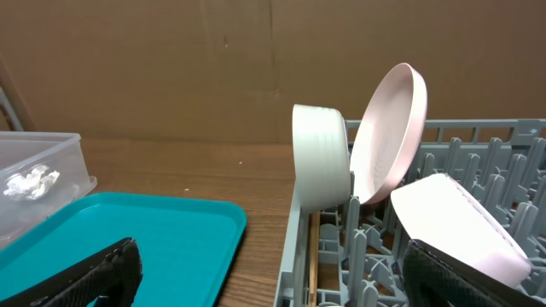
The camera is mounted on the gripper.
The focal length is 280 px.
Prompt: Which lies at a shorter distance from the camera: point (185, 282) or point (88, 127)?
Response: point (185, 282)

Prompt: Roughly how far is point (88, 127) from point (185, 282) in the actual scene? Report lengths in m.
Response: 0.661

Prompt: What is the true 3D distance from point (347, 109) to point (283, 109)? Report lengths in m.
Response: 0.136

